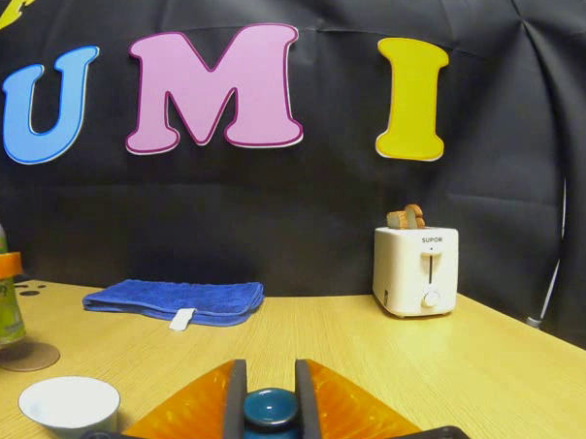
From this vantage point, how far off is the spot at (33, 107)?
About 52.1 centimetres
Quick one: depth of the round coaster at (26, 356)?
About 25.9 centimetres
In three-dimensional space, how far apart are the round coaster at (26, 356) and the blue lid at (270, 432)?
About 40.0 centimetres
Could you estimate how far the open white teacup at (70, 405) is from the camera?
About 14.5 centimetres
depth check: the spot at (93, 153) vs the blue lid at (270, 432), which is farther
The spot at (93, 153)
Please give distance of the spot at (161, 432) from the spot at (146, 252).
About 64.6 centimetres
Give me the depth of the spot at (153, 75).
About 54.6 centimetres
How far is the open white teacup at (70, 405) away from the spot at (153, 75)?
About 66.1 centimetres
